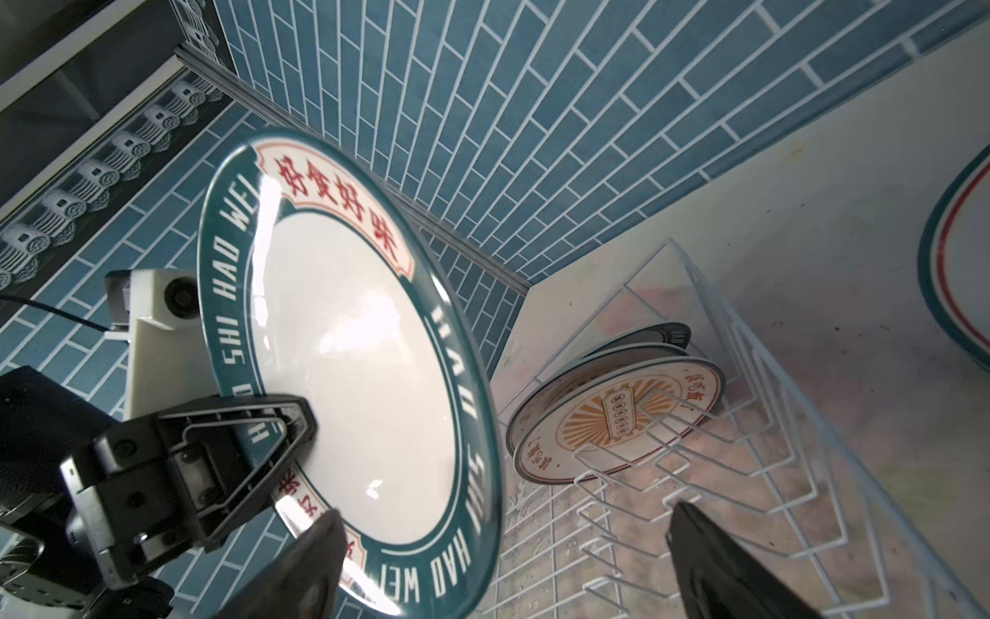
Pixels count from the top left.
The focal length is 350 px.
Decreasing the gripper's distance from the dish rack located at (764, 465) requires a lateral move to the right.
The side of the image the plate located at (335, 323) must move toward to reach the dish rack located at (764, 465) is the right.
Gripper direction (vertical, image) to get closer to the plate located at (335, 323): up.
